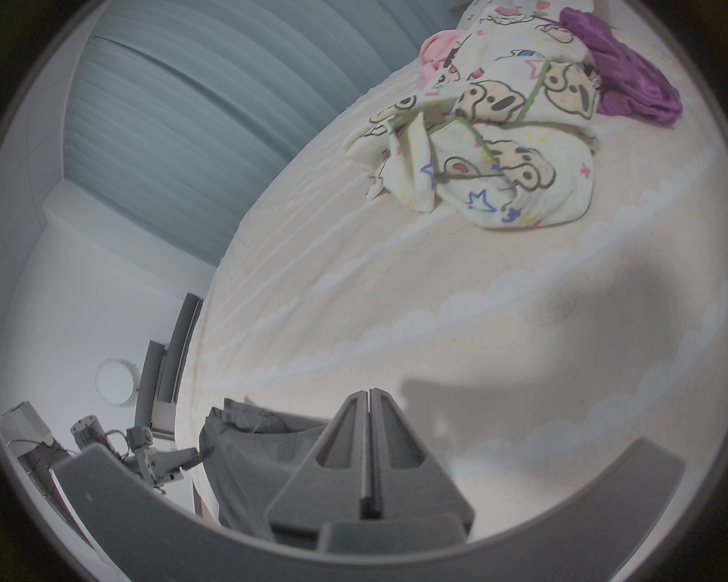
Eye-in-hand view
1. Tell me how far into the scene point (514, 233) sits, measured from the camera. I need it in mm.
From where the picture was taken, point (514, 233) is about 96 millimetres away.
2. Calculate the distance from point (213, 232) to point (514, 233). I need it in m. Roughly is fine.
The Euclidean distance from point (213, 232) to point (514, 233) measures 2.32 metres.
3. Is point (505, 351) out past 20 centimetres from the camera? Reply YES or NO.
NO
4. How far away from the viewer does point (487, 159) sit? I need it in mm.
Measured from the camera, point (487, 159) is 92 millimetres away.
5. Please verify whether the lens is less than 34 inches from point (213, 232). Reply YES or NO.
NO
